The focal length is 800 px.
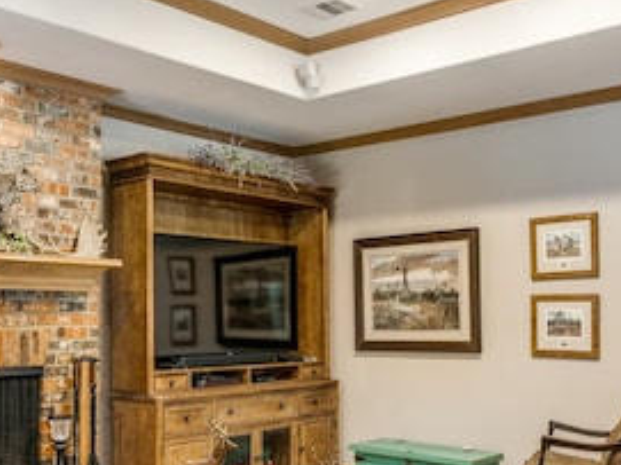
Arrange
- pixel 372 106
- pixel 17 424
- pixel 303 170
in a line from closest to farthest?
1. pixel 17 424
2. pixel 372 106
3. pixel 303 170

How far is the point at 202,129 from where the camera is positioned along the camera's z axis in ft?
18.7

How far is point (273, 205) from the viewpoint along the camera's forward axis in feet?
20.0

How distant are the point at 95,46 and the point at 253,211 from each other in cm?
229

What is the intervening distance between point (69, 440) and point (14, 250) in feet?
3.64

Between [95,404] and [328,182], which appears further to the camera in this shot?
[328,182]

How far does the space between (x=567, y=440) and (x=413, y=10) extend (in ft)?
8.43

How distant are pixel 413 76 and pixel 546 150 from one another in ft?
3.80

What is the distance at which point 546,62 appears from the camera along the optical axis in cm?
435

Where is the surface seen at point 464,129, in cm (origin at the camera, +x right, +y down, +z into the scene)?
(102, -68, 554)

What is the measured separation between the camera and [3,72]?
14.0ft

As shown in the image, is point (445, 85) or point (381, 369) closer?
point (445, 85)

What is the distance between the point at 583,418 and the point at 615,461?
0.69m

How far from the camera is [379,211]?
597 centimetres

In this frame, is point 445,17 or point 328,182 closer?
point 445,17

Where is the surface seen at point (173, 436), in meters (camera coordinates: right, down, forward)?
(-0.83, 1.23, 4.69)

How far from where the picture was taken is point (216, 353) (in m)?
5.38

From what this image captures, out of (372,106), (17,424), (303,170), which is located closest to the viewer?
(17,424)

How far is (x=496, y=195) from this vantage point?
5.39 metres

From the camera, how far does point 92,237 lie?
453 cm

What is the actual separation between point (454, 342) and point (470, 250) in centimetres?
63

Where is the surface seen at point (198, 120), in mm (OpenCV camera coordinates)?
(-771, -750, 5543)

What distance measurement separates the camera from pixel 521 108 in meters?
5.24
